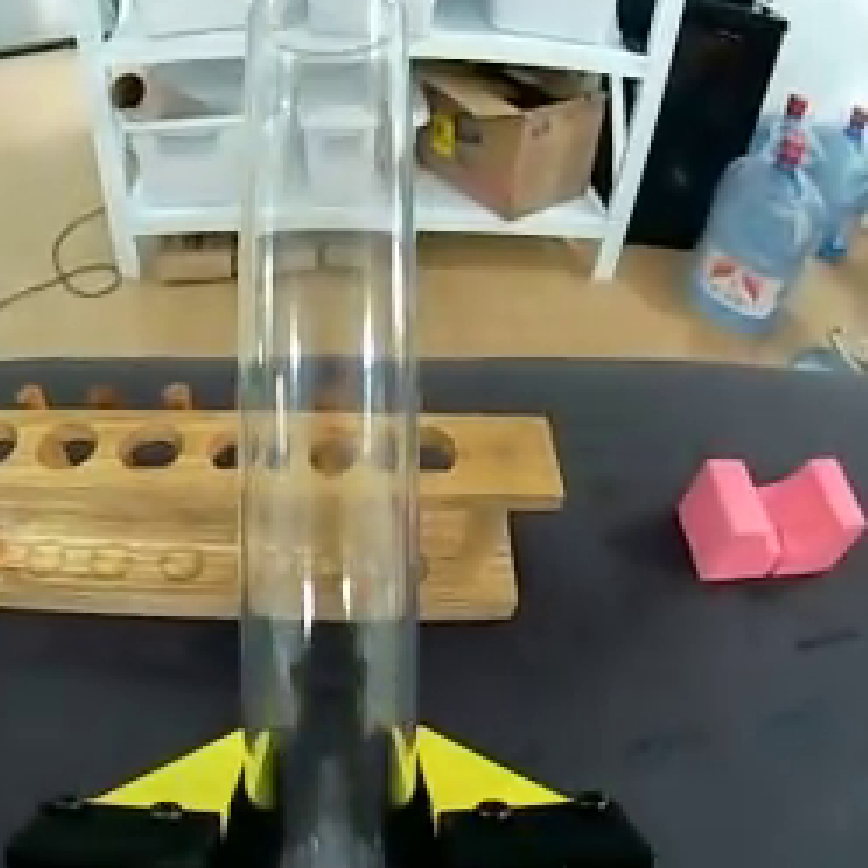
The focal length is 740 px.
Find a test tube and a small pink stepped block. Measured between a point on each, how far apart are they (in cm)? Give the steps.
Test tube: pixel (323, 351), depth ≈ 9.9 cm
Small pink stepped block: pixel (792, 526), depth ≈ 30.4 cm
Gap in the image plane ≈ 21.5 cm
Depth gap = 30.4 - 9.9 = 20.5 cm
Total distance = √(gap in the image plane² + depth gap²) = √(21.5² + 20.5²) = 29.7 cm
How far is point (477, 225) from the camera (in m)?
1.573
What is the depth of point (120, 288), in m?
1.648
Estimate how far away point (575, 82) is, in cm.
146.4
